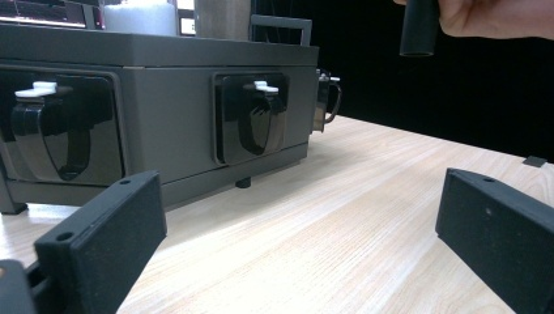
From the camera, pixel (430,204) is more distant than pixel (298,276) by ten centimetres.
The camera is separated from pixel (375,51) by one hundred five centimetres.
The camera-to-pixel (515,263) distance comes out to seven centimetres.
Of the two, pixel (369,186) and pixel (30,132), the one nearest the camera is pixel (30,132).
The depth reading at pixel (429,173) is thirty-six centimetres.
